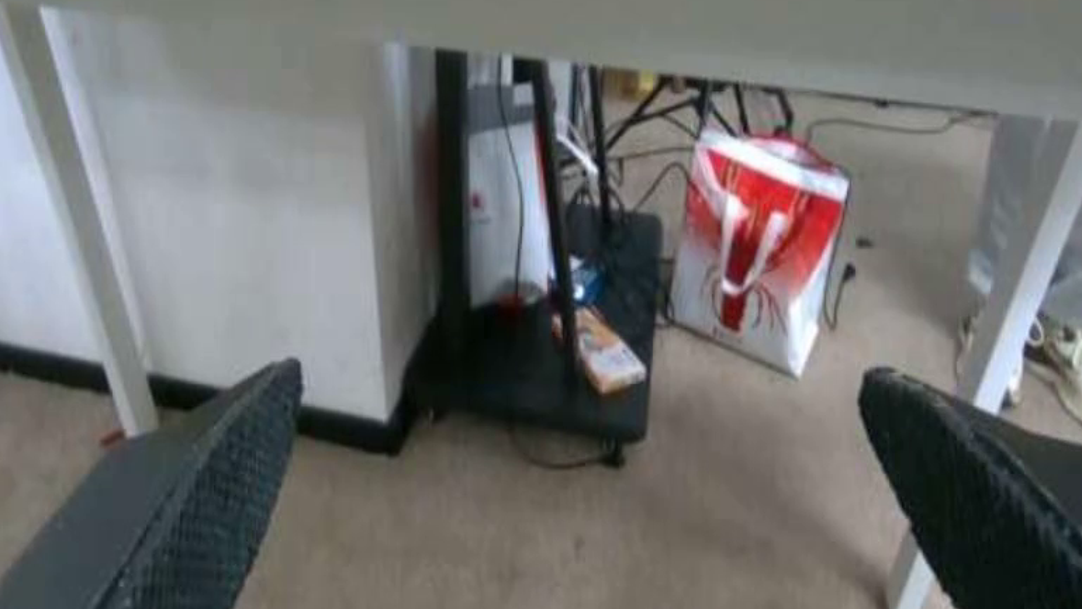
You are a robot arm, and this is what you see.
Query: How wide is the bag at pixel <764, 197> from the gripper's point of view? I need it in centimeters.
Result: 27.5 cm.
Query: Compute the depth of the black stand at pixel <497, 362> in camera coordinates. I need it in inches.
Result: 47.8 in.
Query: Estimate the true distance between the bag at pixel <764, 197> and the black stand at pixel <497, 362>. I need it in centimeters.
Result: 55.1 cm.
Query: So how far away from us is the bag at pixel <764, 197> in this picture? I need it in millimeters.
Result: 1272 mm.
